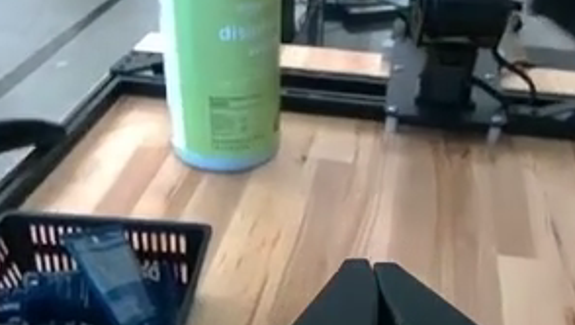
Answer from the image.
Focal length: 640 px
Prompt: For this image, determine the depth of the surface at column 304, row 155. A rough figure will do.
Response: 0.63 m

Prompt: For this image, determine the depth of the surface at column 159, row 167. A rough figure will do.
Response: 0.61 m

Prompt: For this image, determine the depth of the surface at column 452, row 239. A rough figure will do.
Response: 0.52 m

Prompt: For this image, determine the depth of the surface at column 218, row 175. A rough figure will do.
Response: 0.60 m

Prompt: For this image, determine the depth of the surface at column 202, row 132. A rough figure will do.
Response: 0.59 m

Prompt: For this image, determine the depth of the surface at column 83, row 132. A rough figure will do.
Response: 0.66 m

